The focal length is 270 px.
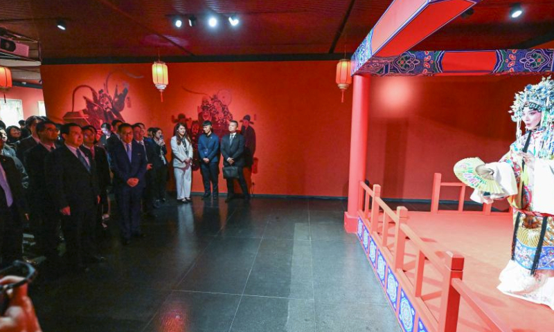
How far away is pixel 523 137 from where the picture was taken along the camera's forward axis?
7.17ft

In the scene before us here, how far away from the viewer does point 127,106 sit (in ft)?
19.2

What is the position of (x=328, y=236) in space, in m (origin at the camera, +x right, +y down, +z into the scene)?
(0.73, 1.00, 3.84)

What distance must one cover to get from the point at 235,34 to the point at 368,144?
10.6 ft

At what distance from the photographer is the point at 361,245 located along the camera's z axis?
3557 mm

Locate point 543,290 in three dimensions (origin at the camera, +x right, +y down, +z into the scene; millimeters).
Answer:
(2086, 971, 2111)

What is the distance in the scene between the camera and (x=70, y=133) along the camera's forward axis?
8.70ft

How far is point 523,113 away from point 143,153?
157 inches

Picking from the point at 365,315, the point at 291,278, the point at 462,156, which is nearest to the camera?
the point at 365,315

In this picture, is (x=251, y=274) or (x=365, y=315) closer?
(x=365, y=315)

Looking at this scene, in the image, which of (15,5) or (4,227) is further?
(15,5)

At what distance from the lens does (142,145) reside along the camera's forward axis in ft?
11.8

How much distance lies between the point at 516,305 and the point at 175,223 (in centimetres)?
408

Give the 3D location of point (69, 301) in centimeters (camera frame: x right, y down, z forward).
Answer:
(-182, 120, 238)

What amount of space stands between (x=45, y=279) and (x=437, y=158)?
6.23 metres

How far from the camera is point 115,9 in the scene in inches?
138

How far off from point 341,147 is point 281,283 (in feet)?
11.5

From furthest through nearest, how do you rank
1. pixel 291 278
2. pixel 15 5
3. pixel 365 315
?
1. pixel 15 5
2. pixel 291 278
3. pixel 365 315

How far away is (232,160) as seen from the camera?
17.5 feet

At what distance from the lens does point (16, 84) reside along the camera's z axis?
9641 mm

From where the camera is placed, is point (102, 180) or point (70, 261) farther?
point (102, 180)

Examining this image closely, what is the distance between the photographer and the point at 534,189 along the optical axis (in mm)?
1889

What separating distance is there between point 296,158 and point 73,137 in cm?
388
